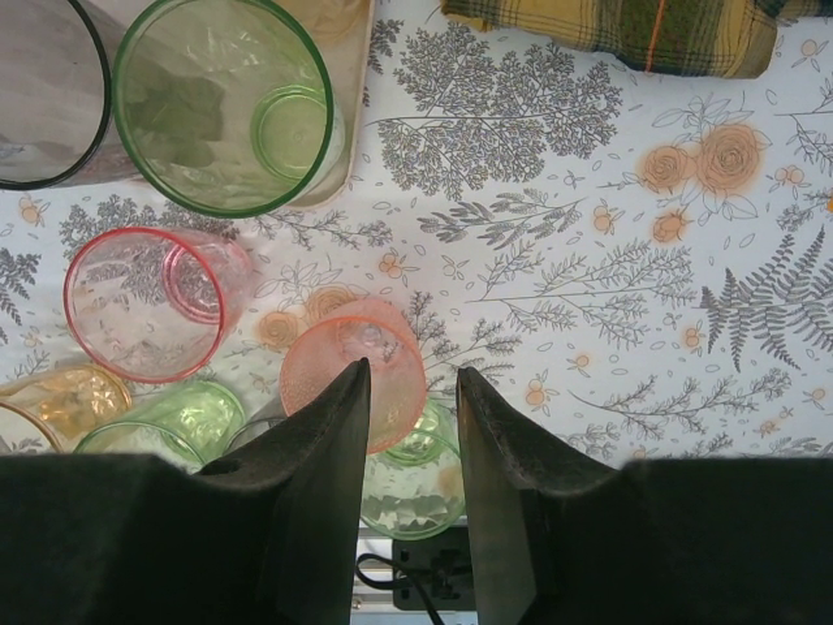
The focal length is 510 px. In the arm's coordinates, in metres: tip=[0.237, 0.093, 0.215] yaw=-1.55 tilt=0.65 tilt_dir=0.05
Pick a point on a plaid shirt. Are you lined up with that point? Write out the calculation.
Plaid shirt: pixel (683, 38)
Where the gripper would land if it went straight down: (424, 274)
Gap right in the image ≈ 0.149 m
Gap up in the image ≈ 0.143 m
Image right, in the arm's axes = (cos(yaw), sin(yaw)) = (cos(-1.55), sin(-1.55)) = (0.021, -1.000)
Image up, in the arm's axes = (-sin(yaw), cos(yaw)) = (1.000, 0.021)
Move = gap right × image right + gap up × image up = 0.149 × (0.021, -1.000) + 0.143 × (1.000, 0.021) = (0.146, -0.146) m
Goal = tip + move = (0.237, 0.093) + (0.146, -0.146) = (0.383, -0.053) m
Length of the move = √(0.146² + (-0.146)²) = 0.206 m
Lined up (within 0.02 m)? 0.206 ≥ 0.02, so no
